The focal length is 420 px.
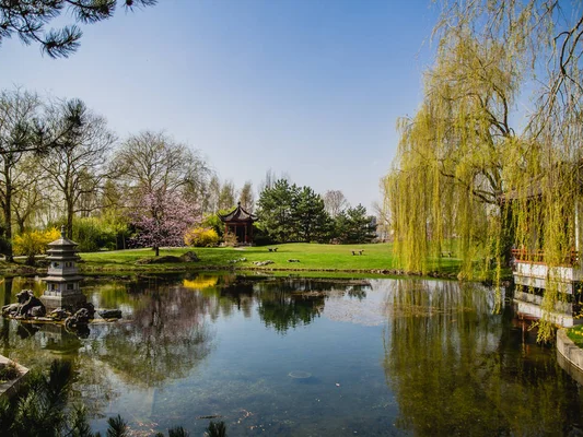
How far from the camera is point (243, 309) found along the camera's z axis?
1210cm

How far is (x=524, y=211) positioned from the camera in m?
7.12

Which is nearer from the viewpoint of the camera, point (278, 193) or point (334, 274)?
point (334, 274)

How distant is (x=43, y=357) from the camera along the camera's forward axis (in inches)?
283

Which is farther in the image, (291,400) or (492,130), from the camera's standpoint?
(492,130)

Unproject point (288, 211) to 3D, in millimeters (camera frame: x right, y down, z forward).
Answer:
(-314, -648, 38604)

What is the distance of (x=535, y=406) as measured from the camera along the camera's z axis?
18.2ft

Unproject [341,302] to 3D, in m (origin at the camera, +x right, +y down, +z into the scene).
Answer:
(1.60, 2.67, 13.50)

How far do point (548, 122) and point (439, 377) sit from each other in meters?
3.93

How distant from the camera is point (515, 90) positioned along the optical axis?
1182cm

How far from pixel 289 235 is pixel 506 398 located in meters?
32.4

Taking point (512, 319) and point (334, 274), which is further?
point (334, 274)

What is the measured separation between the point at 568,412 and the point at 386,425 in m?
2.39

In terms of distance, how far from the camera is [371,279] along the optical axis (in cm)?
1960

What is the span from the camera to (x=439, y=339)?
29.1 feet

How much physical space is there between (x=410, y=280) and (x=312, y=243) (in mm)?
18815

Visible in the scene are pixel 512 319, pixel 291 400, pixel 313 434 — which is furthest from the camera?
pixel 512 319

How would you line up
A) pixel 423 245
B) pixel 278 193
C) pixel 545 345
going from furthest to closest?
pixel 278 193 → pixel 423 245 → pixel 545 345

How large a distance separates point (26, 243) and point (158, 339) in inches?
635

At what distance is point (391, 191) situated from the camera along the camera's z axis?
48.6 ft

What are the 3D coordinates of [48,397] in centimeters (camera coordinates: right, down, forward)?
(-153, 113, 261)

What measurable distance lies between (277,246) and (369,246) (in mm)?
7330

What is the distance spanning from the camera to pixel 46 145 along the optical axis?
161 inches
